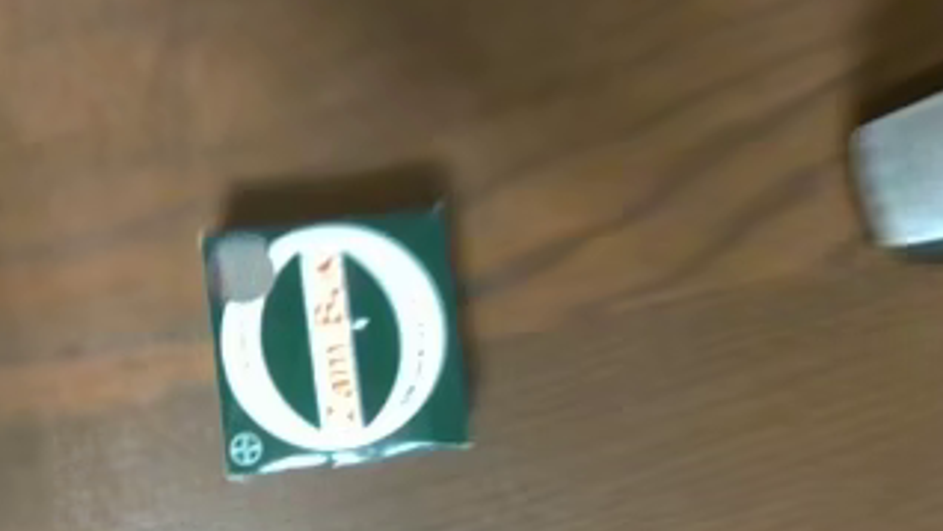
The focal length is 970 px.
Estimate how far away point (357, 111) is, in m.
0.27
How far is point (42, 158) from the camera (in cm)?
26.5
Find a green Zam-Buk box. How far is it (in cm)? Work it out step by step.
Location: (330, 292)
Opposite edges: (217, 354), (459, 329)
Span in pixels = sqrt((459 - 217)^2 + (354 - 329)^2) = 243 px
Actual span: about 6.1 cm
Depth = focal length * actual span / span in pixels = 970 * 6.1 / 243 = 24.3 cm
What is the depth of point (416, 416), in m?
0.24
